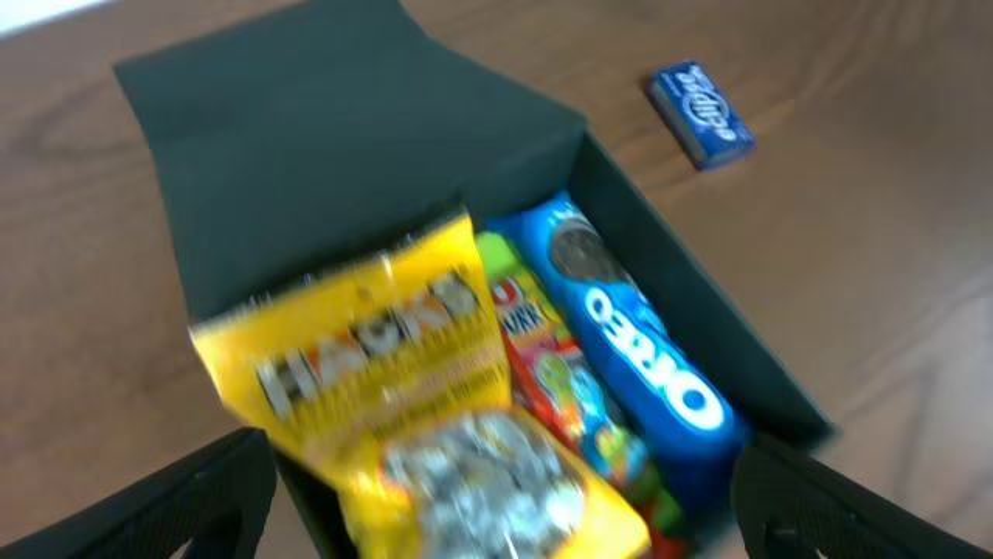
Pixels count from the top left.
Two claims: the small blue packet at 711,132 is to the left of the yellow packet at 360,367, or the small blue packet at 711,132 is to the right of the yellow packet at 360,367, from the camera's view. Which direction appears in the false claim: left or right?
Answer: Left.
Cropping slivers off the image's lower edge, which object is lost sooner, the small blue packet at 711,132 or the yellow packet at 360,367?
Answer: The yellow packet.
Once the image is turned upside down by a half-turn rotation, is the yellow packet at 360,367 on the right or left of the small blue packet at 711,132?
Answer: Right.
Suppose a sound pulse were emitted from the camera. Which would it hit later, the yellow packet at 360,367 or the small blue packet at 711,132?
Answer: The small blue packet.
